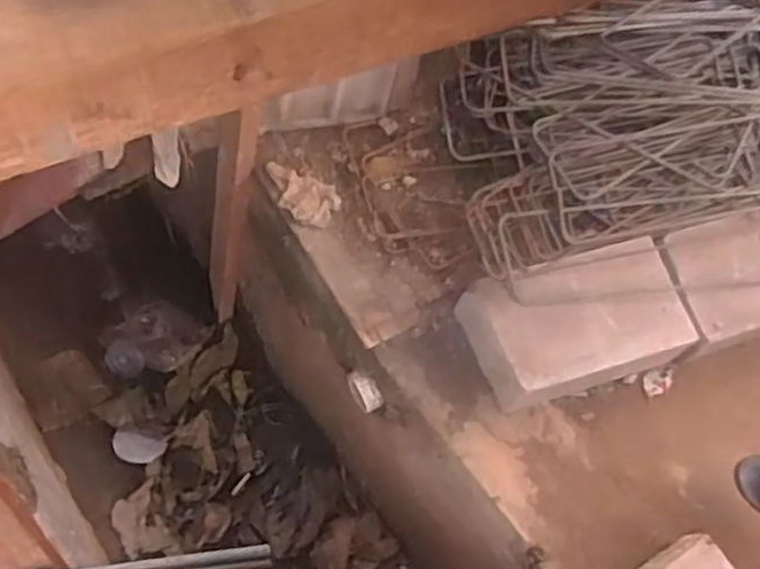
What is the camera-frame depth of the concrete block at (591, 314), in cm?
129.9
